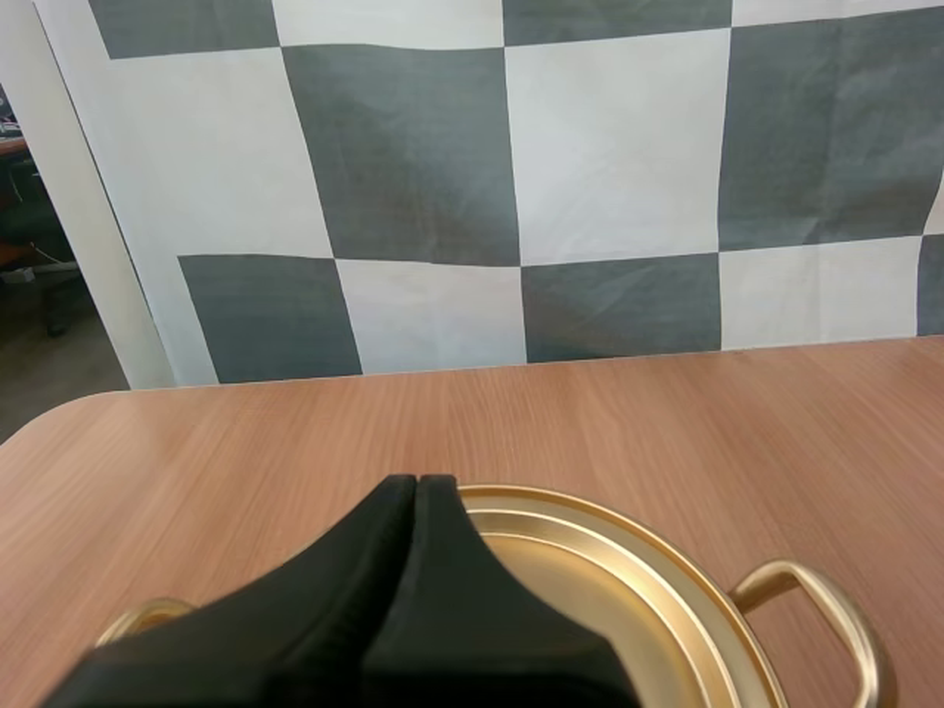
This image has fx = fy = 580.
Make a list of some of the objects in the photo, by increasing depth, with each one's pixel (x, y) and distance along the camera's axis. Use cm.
- gold metal tray: [680, 639], 18.2 cm
- black office chair: [31, 221], 234.8 cm

